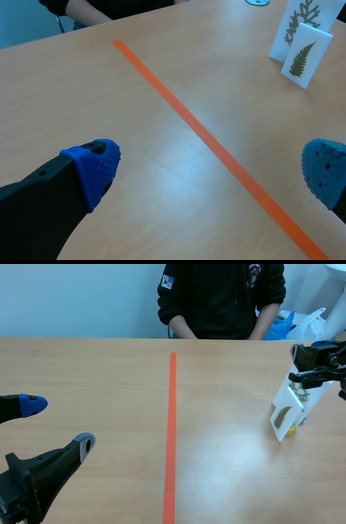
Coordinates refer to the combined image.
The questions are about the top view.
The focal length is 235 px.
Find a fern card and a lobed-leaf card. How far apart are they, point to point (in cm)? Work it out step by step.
Fern card: pixel (303, 54), depth ~ 43.6 cm
Lobed-leaf card: pixel (307, 14), depth ~ 43.6 cm
Offset across the image ~ 7.5 cm
Depth offset = 43.6 - 43.6 = 0.0 cm
Straight-line distance = sqrt(offset across the image**2 + depth offset**2) = sqrt(7.5**2 + 0.0**2) = 7.5 cm
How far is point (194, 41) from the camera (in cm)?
54.1
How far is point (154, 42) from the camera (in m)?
0.530
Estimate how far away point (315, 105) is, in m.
0.435
